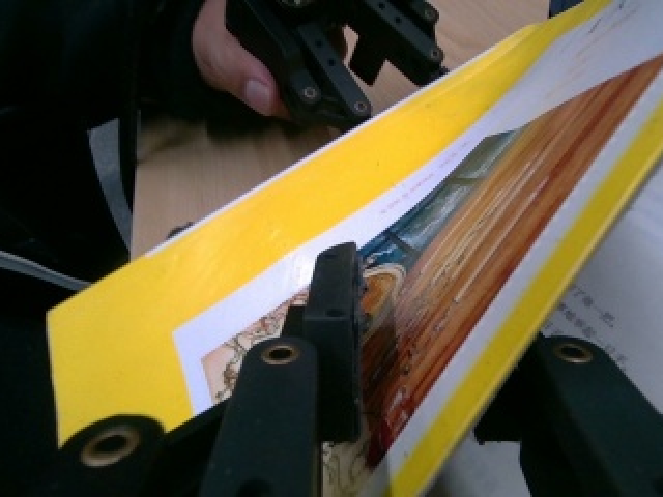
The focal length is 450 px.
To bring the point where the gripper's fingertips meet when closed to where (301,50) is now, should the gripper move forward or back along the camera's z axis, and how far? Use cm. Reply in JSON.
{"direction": "forward", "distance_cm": 10.5}

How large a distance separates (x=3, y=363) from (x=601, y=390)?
284 mm

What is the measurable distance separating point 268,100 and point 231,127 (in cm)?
10.0

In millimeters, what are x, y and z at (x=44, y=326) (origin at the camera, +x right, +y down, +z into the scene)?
(-178, 48, 291)

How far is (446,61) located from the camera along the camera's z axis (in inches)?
12.35

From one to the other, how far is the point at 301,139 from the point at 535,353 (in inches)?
9.59

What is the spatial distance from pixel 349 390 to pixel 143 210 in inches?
9.52

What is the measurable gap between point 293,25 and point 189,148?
0.423 ft

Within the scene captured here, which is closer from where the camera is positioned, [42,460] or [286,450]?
[286,450]

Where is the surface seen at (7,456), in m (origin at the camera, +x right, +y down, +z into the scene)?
(-0.147, 0.095, 0.214)

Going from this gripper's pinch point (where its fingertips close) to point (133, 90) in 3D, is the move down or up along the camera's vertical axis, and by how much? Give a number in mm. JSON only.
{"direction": "up", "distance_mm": 110}

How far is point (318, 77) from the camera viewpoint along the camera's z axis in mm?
219

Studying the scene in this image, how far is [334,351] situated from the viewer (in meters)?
0.08

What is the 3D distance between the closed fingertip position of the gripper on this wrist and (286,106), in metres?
0.15

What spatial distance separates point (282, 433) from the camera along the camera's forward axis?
0.179 feet

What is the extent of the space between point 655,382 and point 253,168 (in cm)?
23.2

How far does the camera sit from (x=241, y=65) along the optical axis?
9.05 inches

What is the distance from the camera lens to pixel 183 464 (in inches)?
2.53

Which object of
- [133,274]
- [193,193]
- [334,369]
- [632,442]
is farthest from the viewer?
[193,193]

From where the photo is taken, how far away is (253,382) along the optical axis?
6.6 centimetres

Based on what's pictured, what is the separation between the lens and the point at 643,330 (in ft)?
0.53

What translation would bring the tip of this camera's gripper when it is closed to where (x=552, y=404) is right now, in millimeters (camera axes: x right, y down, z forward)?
(14, 14, -50)

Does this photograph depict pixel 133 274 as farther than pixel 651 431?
Yes

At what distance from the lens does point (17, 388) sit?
0.24 metres

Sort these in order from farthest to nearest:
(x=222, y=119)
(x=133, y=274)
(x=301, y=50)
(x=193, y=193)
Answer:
1. (x=222, y=119)
2. (x=193, y=193)
3. (x=301, y=50)
4. (x=133, y=274)

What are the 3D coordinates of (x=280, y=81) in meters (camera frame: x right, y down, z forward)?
(-0.025, -0.082, 0.223)

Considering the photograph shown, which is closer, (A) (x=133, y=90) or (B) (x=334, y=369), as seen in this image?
(B) (x=334, y=369)
